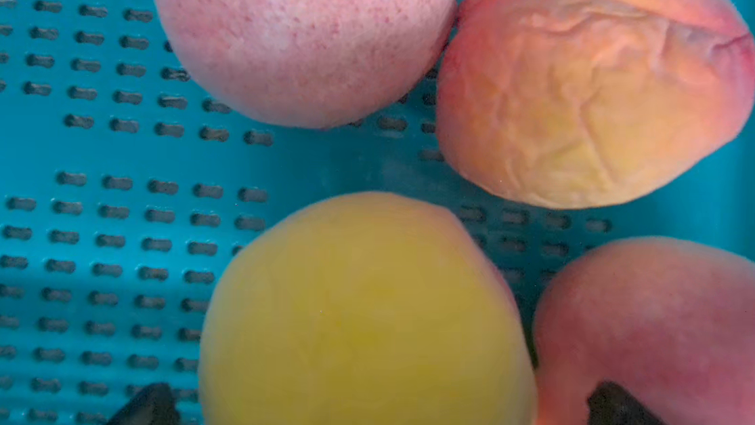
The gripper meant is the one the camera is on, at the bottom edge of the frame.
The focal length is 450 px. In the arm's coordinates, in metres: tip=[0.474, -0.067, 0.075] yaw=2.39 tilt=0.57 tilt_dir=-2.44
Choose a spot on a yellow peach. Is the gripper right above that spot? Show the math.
Yellow peach: pixel (365, 381)
Going straight down, the gripper lands at: (385, 410)
Error right in the picture ≈ -0.005 m
Error up in the picture ≈ 0.011 m
Picture right, in the arm's axes = (cos(yaw), sin(yaw)) = (cos(2.39), sin(2.39)) = (-0.731, 0.683)
Picture up, in the arm's axes = (-sin(yaw), cos(yaw)) = (-0.683, -0.731)
Move = error right × picture right + error up × picture up = -0.005 × (-0.731, 0.683) + 0.011 × (-0.683, -0.731) = (-0.004, -0.011) m
Goal = tip + move = (0.474, -0.067) + (-0.004, -0.011) = (0.470, -0.078) m
Length of the move = √((-0.004)² + (-0.011)²) = 0.012 m
Lined up (within 0.02 m)? 0.012 < 0.02, so yes
